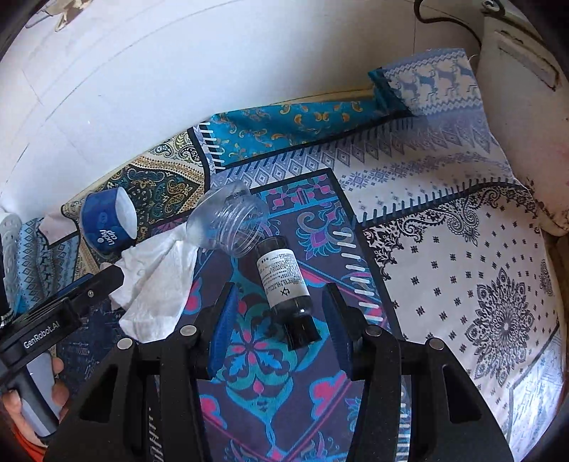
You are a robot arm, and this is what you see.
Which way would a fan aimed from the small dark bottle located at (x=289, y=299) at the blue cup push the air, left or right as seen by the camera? Left
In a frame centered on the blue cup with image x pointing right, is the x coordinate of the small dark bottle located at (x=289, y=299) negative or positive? Positive
